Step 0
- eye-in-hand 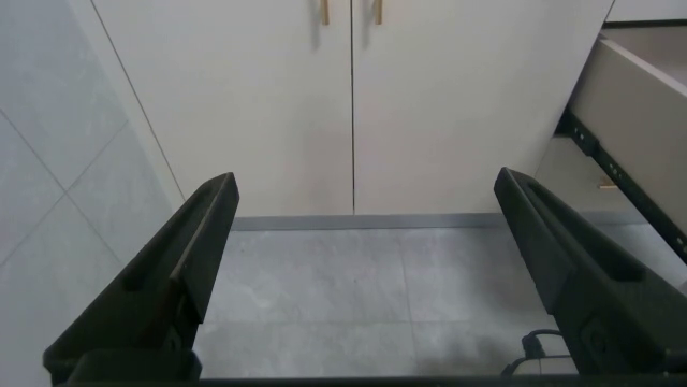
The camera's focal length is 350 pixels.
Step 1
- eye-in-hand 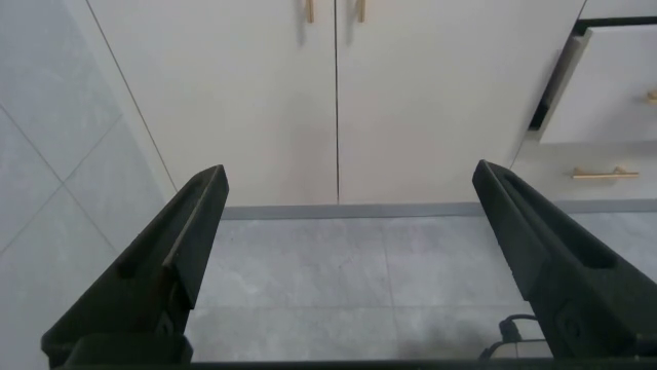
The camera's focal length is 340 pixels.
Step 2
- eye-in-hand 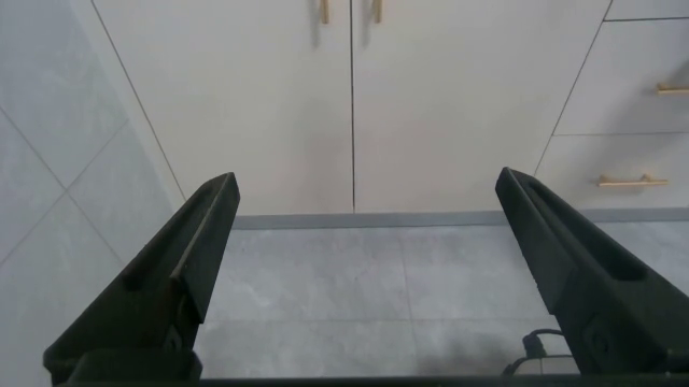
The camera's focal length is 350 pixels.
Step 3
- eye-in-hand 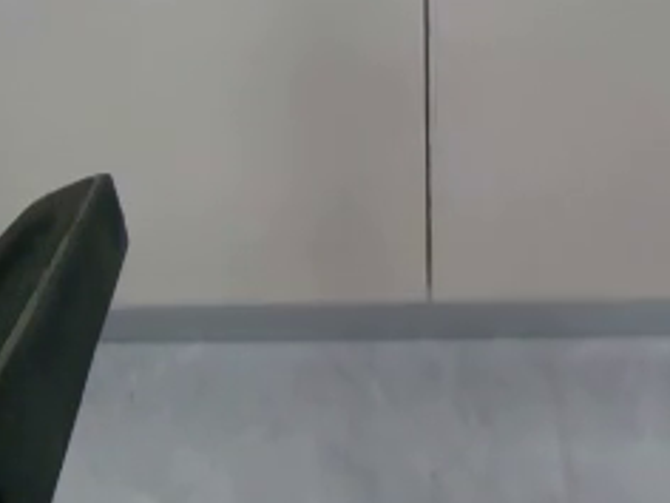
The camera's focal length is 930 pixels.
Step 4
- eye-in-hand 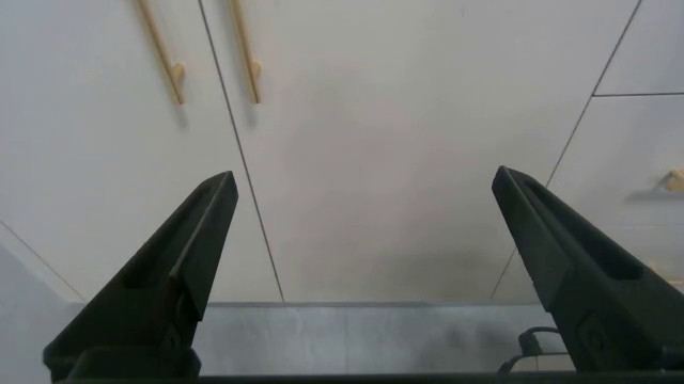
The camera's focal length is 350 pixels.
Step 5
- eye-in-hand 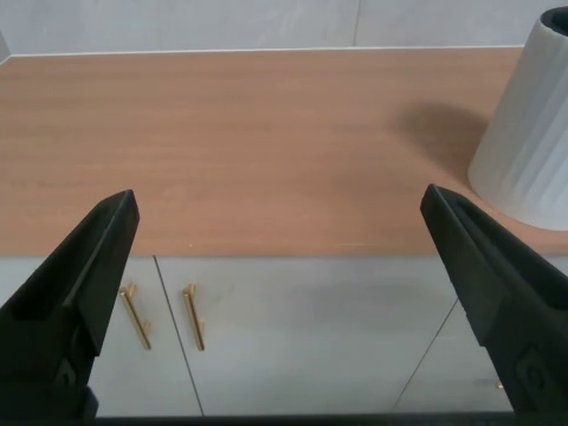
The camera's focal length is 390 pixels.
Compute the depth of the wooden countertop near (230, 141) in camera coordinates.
~22.9 inches

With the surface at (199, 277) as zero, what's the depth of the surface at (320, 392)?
~13.4 inches

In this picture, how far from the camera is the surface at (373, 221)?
~18.1 inches

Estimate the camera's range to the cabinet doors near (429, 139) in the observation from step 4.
~16.1 inches

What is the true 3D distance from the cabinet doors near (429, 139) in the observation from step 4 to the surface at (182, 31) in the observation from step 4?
~11.1 inches

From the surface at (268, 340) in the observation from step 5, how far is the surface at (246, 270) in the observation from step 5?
~7.9 inches

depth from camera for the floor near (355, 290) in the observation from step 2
~34.7 inches

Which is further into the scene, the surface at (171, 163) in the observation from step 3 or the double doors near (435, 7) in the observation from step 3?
the surface at (171, 163) in the observation from step 3

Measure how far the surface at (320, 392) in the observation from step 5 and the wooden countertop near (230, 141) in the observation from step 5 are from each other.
~22.2 inches

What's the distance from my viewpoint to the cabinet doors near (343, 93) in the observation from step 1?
~26.0 inches

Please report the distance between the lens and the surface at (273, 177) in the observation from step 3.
~30.6 inches

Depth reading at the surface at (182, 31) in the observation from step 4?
~12.7 inches

